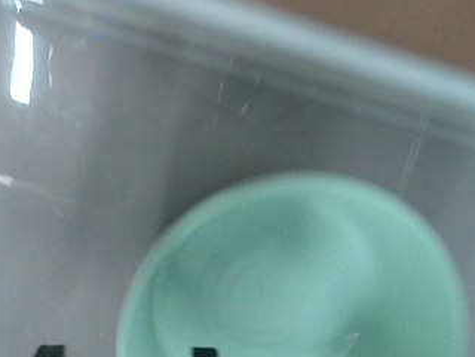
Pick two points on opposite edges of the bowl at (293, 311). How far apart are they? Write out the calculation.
True size ≈ 12.9 cm
Edge pixels: (117, 335), (465, 304)
Size in pixels = sqrt((465 - 117)^2 + (335 - 304)^2) = 349 px
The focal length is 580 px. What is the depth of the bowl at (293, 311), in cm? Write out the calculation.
Depth = focal length * true size / size in pixels = 580 * 12.9 / 349 = 21.4 cm
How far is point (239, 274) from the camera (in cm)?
23.1
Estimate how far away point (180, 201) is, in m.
0.225
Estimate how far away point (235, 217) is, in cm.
22.3
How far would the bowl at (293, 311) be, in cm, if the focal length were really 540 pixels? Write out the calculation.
Depth = focal length * true size / size in pixels = 540 * 12.9 / 349 = 20.0 cm
